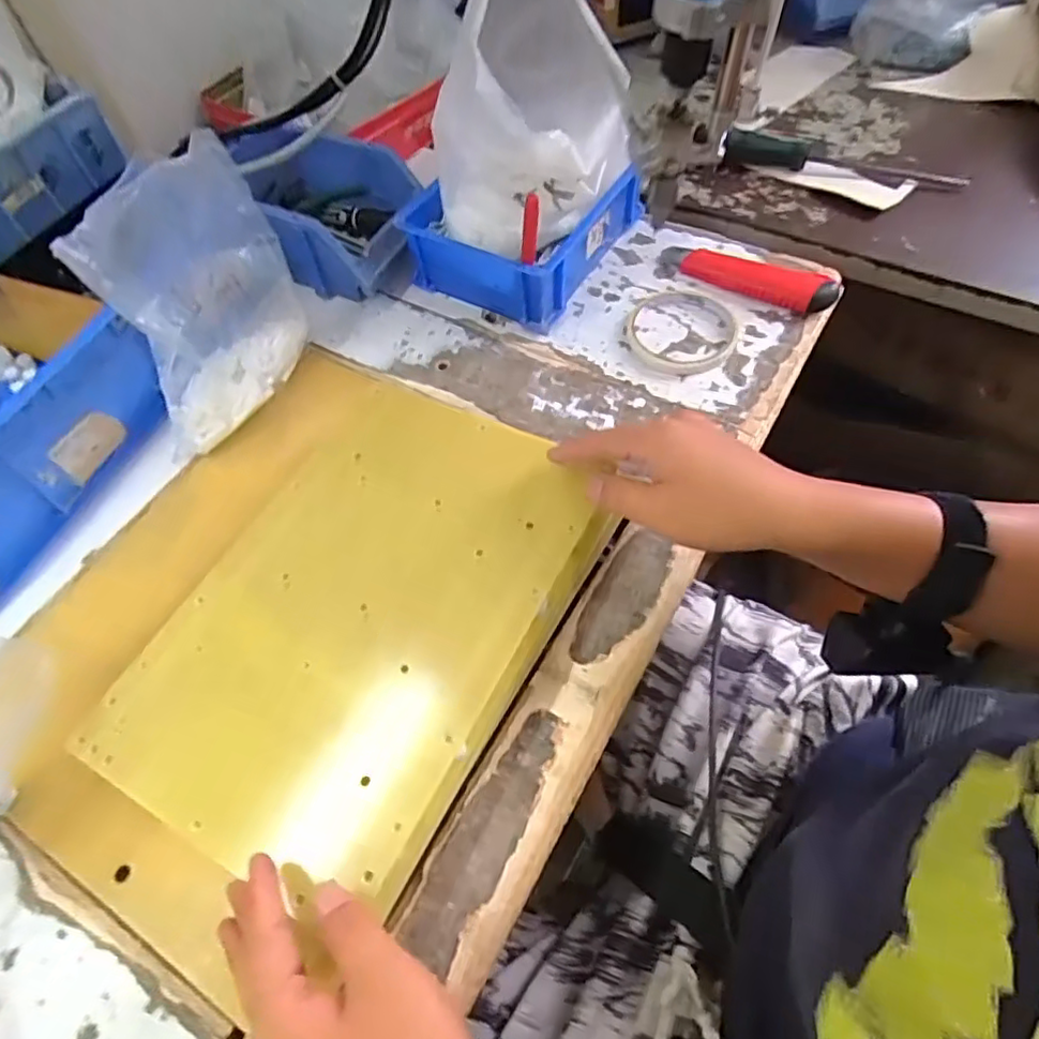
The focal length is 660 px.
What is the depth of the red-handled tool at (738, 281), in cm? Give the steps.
Opposite edges: (663, 250), (836, 302)
Physical span across the view ≈ 15.1 cm
Span in pixels = √((836 - 663)² + (302 - 250)²) = 181 px
Distance = focal length · physical span / span in pixels = 660 · 15.1 / 181 = 55.1 cm
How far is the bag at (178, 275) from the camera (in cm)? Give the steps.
Opposite edges: (123, 172), (267, 400)
Physical span across the view ≈ 18.7 cm
Span in pixels = √((267 - 123)² + (400 - 172)²) = 270 px
Distance = focal length · physical span / span in pixels = 660 · 18.7 / 270 = 45.7 cm
